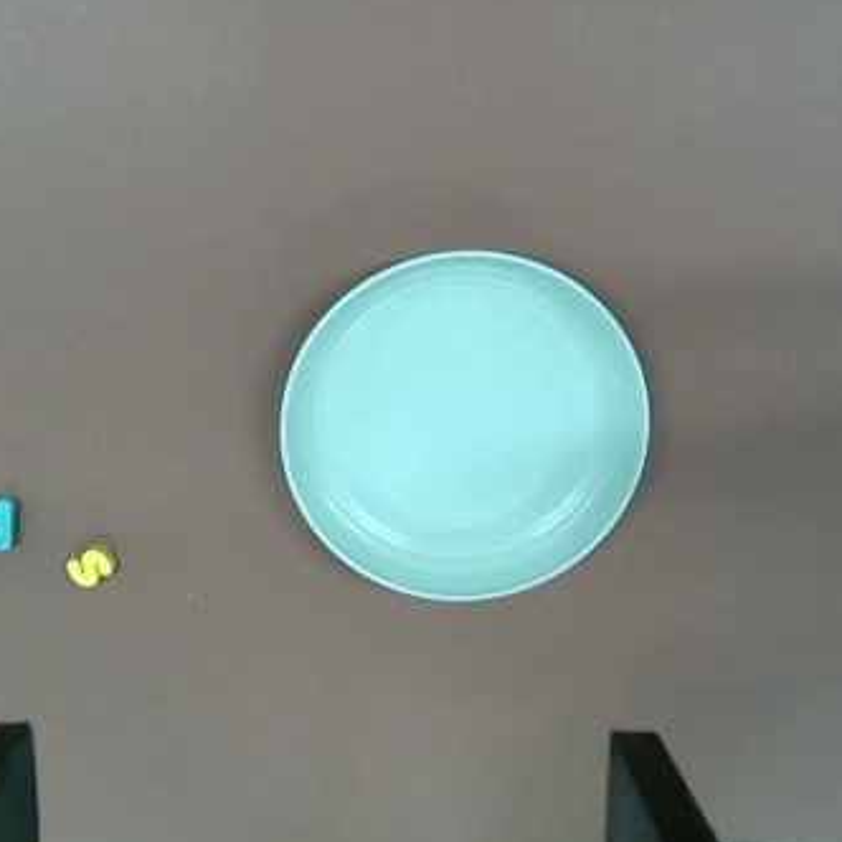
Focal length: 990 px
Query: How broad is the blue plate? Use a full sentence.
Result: The real width of the blue plate is roughly 0.200 m.
